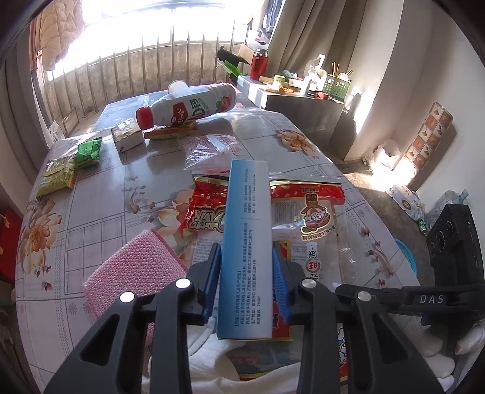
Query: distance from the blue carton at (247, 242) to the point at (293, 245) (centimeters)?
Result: 8.6 cm.
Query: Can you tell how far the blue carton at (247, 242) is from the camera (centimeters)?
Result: 11.4 cm.
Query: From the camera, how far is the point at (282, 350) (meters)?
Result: 0.131 m.
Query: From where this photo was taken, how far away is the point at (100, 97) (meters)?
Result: 1.283 m.
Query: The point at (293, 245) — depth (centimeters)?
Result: 18.3 cm.
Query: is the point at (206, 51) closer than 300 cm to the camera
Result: Yes.
